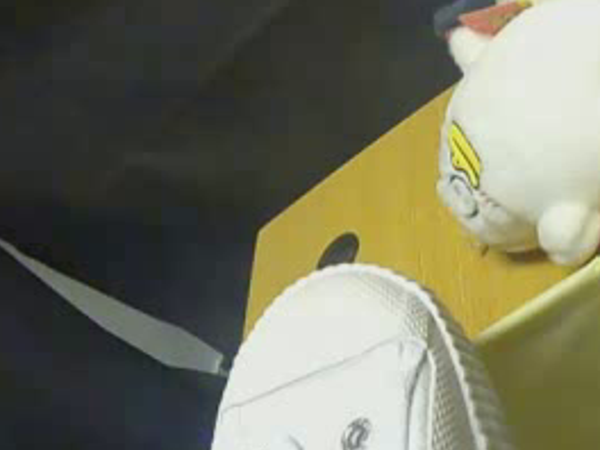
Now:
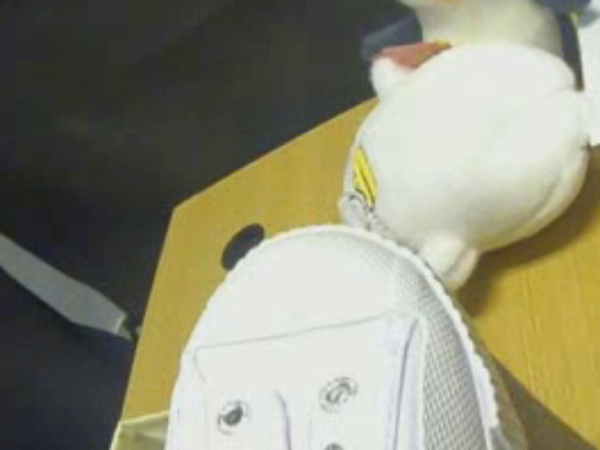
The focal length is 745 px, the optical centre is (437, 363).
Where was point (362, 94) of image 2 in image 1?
[446, 76]
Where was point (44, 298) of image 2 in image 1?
[136, 345]
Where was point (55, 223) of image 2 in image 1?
[141, 263]
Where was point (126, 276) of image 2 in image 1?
[219, 309]
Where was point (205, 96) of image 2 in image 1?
[276, 110]
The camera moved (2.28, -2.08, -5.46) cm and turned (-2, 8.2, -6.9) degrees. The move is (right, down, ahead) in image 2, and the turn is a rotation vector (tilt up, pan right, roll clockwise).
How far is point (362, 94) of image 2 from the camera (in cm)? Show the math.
Same point in image 1: (446, 76)
Lens distortion: too large to triangulate
Estimated depth ~ 80.6 cm
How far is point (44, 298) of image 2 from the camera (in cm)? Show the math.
Same point in image 1: (136, 345)
Lens distortion: too large to triangulate
Estimated depth ~ 99.9 cm
